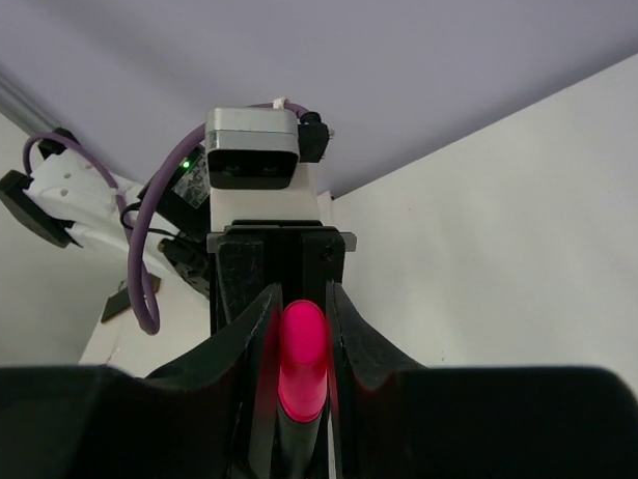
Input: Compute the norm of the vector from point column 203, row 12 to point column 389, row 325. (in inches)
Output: 18 inches
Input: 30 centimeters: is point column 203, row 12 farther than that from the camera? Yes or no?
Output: yes
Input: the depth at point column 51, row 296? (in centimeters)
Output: 92 centimeters
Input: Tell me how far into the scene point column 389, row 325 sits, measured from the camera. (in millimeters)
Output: 473 millimeters
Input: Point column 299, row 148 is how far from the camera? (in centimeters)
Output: 19 centimeters
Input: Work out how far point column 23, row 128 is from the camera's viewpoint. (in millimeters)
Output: 562 millimeters
